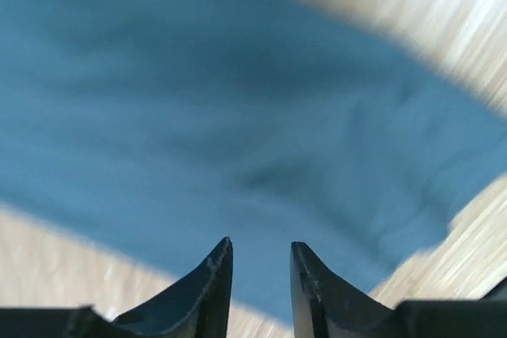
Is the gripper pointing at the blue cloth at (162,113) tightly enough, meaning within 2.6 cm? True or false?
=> false
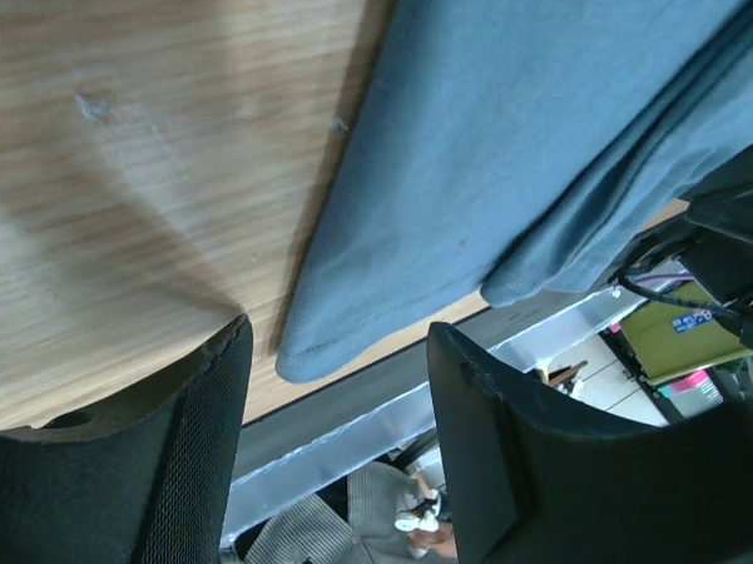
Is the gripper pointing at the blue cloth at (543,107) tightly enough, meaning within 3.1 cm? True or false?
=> false
